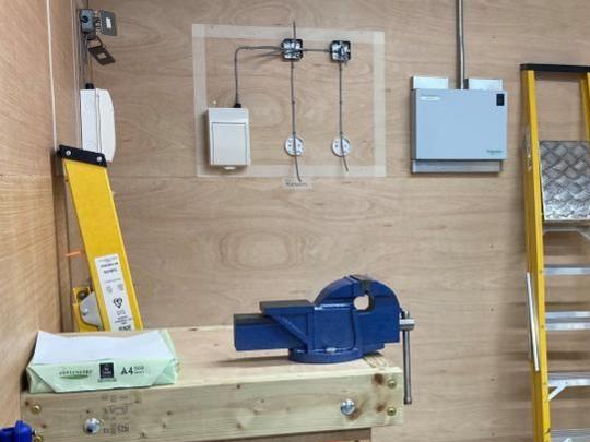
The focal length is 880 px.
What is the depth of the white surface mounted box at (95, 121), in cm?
312.5
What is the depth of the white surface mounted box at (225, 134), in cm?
384.0
